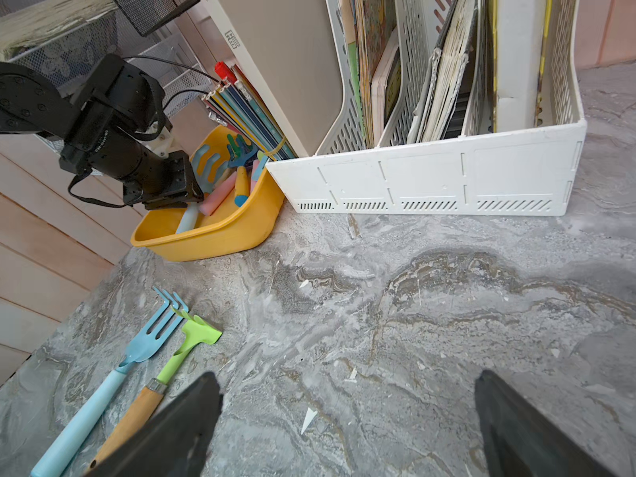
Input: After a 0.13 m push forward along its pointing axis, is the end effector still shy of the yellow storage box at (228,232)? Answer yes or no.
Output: yes
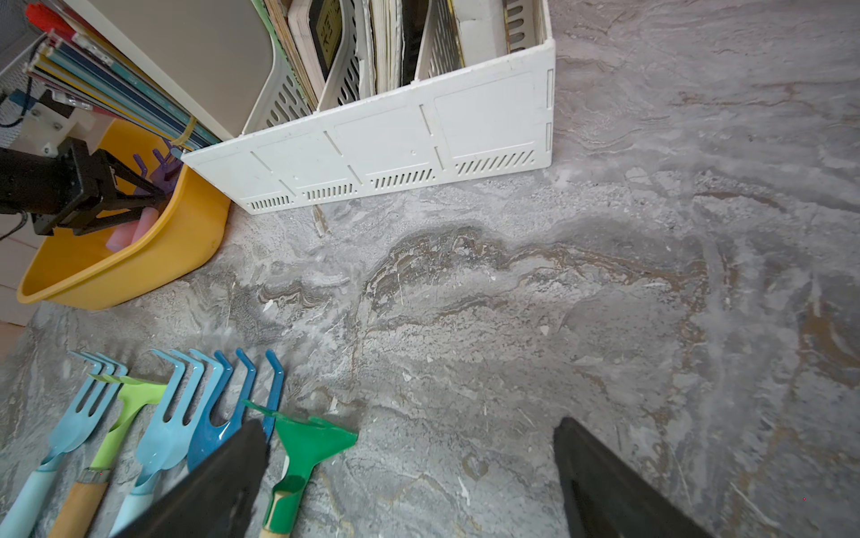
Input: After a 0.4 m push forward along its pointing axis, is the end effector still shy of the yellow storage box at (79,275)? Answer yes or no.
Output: no
